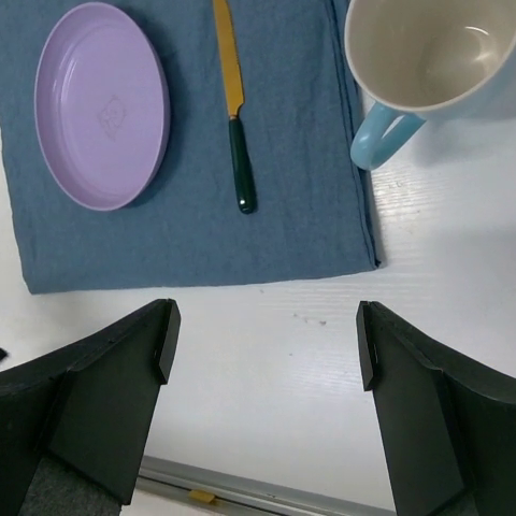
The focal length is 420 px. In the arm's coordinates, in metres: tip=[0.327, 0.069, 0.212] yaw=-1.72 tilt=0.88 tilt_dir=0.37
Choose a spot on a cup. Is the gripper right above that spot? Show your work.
Cup: at (429, 58)
Where the gripper would land: (410, 249)
Gap right in the image: about 0.013 m
Gap up in the image: about 0.129 m
Image right, in the arm's axes = (cos(yaw), sin(yaw)) = (cos(-1.72), sin(-1.72)) = (-0.149, -0.989)
Image up, in the arm's axes = (-sin(yaw), cos(yaw)) = (0.989, -0.149)
Move = gap right * image right + gap up * image up = 0.013 * (-0.149, -0.989) + 0.129 * (0.989, -0.149) = (0.126, -0.032) m
Target = tip + move = (0.327, 0.069) + (0.126, -0.032) = (0.453, 0.037) m
Length of the move = sqrt(0.126^2 + (-0.032)^2) = 0.130 m
Lined up (within 0.02 m)? 0.130 >= 0.02, so no
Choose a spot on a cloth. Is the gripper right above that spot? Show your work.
Cloth: at (183, 235)
Where the gripper would land: (410, 249)
Gap right in the image: about -0.219 m
Gap up in the image: about 0.001 m
Image right, in the arm's axes = (cos(yaw), sin(yaw)) = (cos(-1.72), sin(-1.72)) = (-0.149, -0.989)
Image up, in the arm's axes = (-sin(yaw), cos(yaw)) = (0.989, -0.149)
Move = gap right * image right + gap up * image up = -0.219 * (-0.149, -0.989) + 0.001 * (0.989, -0.149) = (0.034, 0.216) m
Target = tip + move = (0.327, 0.069) + (0.034, 0.216) = (0.361, 0.285) m
Length of the move = sqrt(0.034^2 + 0.216^2) = 0.219 m
Lined up (within 0.02 m)? 0.219 >= 0.02, so no
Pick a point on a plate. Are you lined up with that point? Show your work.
Plate: at (102, 110)
Where the gripper would land: (410, 249)
Gap right in the image: about -0.322 m
Gap up in the image: about 0.131 m
Image right, in the arm's axes = (cos(yaw), sin(yaw)) = (cos(-1.72), sin(-1.72)) = (-0.149, -0.989)
Image up, in the arm's axes = (-sin(yaw), cos(yaw)) = (0.989, -0.149)
Move = gap right * image right + gap up * image up = -0.322 * (-0.149, -0.989) + 0.131 * (0.989, -0.149) = (0.178, 0.299) m
Target = tip + move = (0.327, 0.069) + (0.178, 0.299) = (0.505, 0.368) m
Length of the move = sqrt(0.178^2 + 0.299^2) = 0.348 m
Lined up (within 0.02 m)? 0.348 >= 0.02, so no
